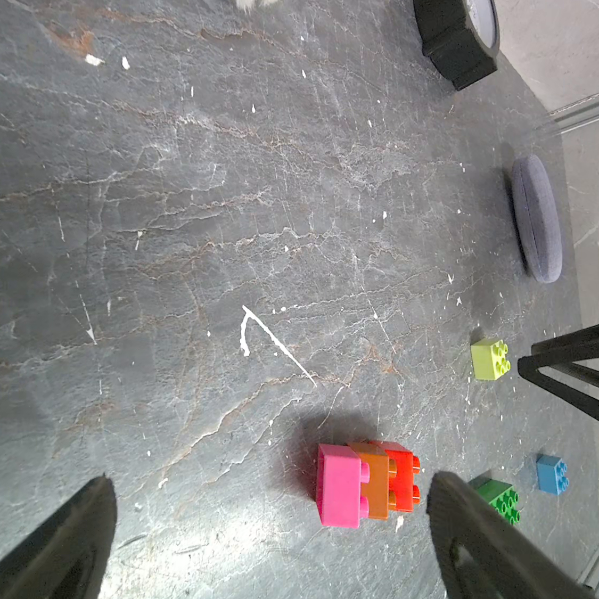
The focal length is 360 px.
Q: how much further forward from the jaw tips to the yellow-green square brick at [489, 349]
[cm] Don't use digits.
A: twenty-three centimetres
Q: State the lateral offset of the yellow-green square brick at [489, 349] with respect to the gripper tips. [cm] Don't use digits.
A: twenty-one centimetres to the right
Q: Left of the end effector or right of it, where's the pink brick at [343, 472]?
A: right
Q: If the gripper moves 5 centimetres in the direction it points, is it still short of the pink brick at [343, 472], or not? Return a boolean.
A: true
